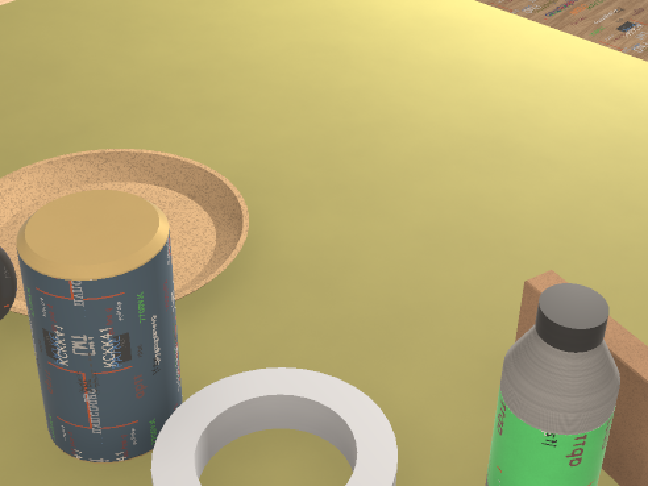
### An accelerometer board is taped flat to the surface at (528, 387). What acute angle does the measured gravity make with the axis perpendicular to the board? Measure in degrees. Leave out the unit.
62

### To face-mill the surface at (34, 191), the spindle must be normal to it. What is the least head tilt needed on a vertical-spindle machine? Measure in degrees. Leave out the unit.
34

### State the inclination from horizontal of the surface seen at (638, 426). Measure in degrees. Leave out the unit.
90

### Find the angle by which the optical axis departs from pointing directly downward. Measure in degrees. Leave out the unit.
53

